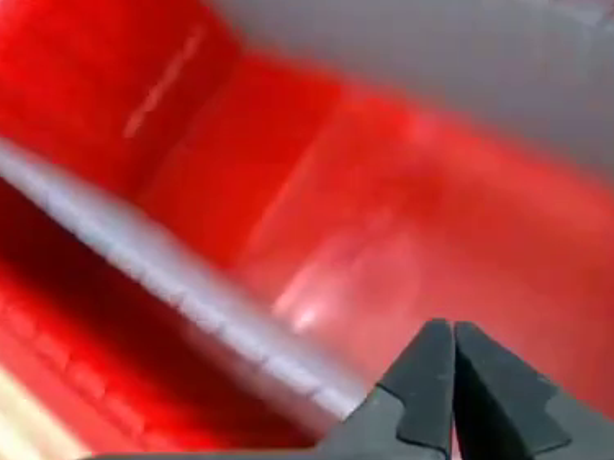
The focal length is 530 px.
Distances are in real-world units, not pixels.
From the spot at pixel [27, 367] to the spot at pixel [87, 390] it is 4.4 cm.
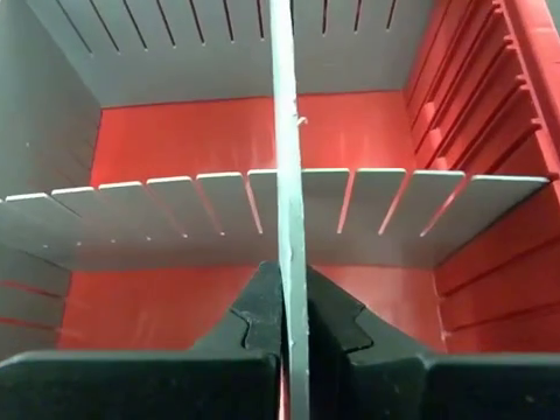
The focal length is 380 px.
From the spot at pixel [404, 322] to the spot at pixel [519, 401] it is 20.9 cm.
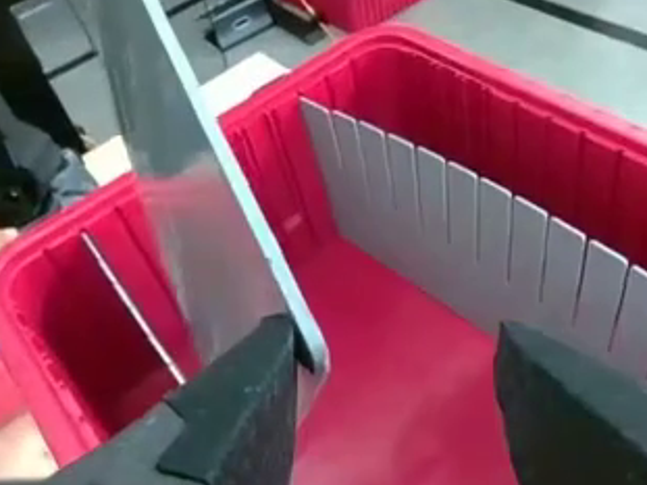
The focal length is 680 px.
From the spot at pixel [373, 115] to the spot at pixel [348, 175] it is 6.7 cm.
